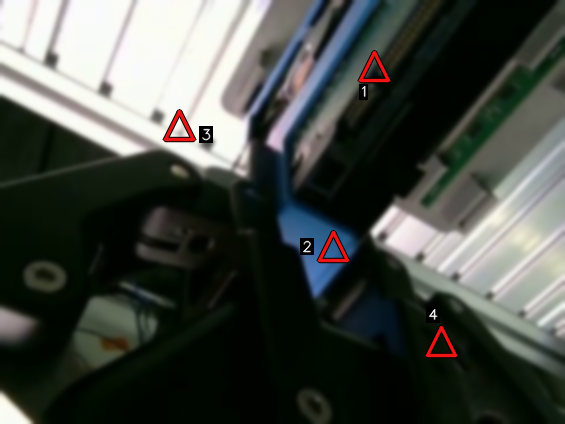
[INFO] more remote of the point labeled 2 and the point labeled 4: the point labeled 2
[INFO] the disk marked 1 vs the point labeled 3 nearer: the disk marked 1
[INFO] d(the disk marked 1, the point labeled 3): 23.3 cm
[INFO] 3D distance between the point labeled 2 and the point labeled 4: 4.1 cm
